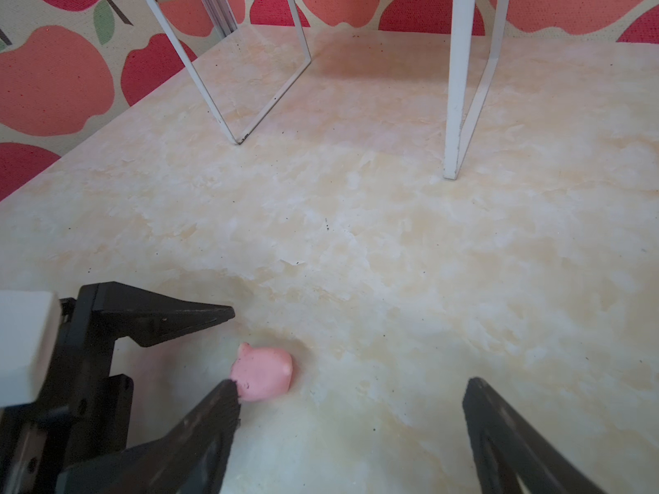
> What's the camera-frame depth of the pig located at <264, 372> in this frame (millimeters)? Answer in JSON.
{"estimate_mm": 187}
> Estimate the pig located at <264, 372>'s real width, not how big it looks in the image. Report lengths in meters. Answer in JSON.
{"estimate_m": 0.044}
